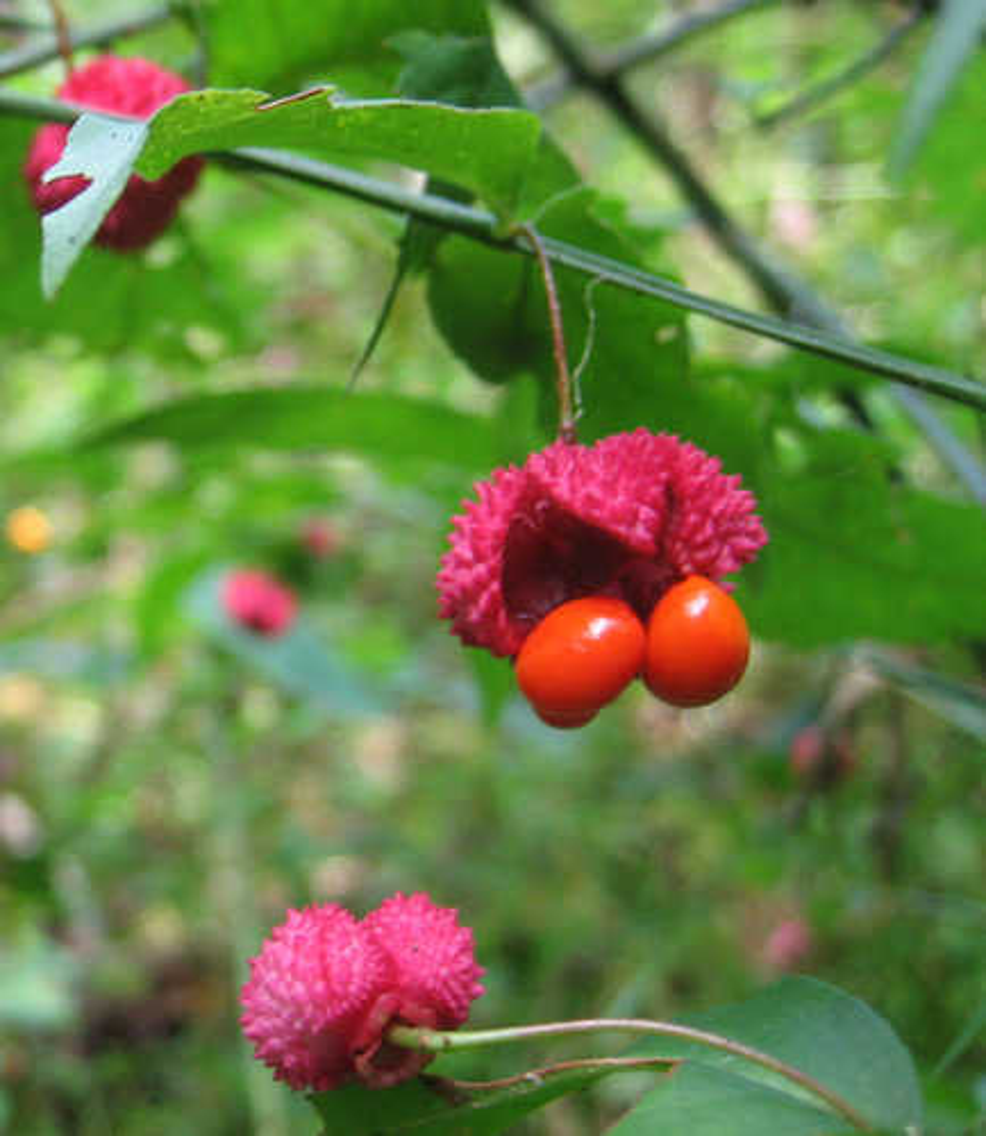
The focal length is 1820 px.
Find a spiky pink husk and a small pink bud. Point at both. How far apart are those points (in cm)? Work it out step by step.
Spiky pink husk: pixel (591, 532), depth ~ 10.8 cm
Small pink bud: pixel (314, 998), depth ~ 9.6 cm
Gap across the image ~ 2.9 cm
Depth gap = 10.8 - 9.6 = 1.2 cm
Distance = sqrt(gap across the image**2 + depth gap**2) = sqrt(2.9**2 + 1.2**2) = 3.1 cm
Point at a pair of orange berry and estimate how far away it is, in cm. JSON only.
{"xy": [632, 648], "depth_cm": 10.2}
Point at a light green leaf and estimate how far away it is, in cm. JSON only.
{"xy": [312, 423], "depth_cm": 17.8}
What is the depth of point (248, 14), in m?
0.137
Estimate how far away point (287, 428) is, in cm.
17.6
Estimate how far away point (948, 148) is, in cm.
20.3
